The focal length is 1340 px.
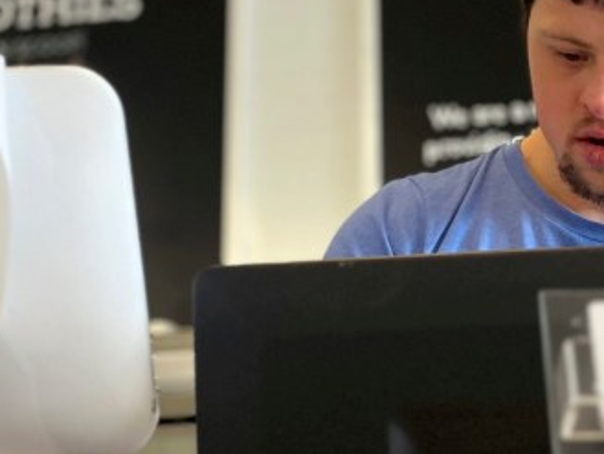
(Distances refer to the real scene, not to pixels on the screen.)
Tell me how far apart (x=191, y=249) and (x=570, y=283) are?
1.93 meters

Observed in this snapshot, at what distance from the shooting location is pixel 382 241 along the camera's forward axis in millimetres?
1364

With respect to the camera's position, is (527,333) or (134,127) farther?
(134,127)

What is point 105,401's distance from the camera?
809 millimetres

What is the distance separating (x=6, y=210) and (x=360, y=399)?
0.70ft

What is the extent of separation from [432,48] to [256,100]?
37cm

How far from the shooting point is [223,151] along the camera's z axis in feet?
8.80

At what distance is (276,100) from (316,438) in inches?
79.5

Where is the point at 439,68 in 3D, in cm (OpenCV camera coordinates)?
(27, -31, 260)

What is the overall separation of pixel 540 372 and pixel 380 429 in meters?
0.09

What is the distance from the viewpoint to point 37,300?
786 mm

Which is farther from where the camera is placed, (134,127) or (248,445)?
(134,127)

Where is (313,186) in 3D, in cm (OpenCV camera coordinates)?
(2, -8, 263)

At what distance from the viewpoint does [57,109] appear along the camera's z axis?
2.57 ft

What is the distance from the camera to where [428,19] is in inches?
104

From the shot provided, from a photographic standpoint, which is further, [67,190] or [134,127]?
[134,127]

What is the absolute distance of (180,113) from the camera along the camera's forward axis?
107 inches

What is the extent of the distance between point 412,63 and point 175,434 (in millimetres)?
1414

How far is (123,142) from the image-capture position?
80 cm

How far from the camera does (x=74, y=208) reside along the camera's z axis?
2.56 ft

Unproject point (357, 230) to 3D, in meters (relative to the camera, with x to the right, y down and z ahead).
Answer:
(0.06, 0.00, 1.38)
